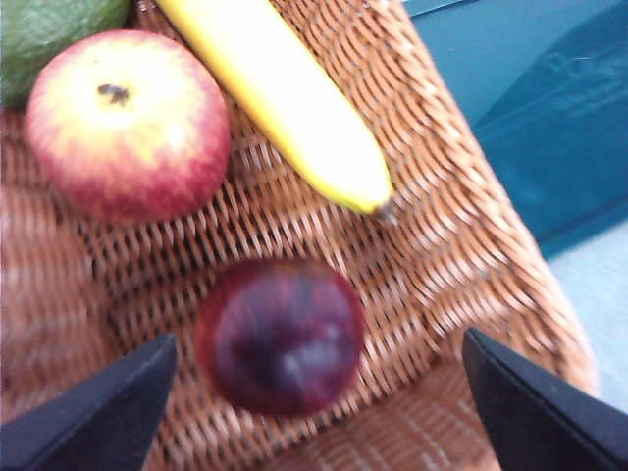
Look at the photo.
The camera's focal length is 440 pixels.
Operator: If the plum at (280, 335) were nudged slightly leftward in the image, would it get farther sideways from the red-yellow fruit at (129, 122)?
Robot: No.
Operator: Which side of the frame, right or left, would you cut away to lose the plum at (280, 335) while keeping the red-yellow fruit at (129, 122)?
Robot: Right.
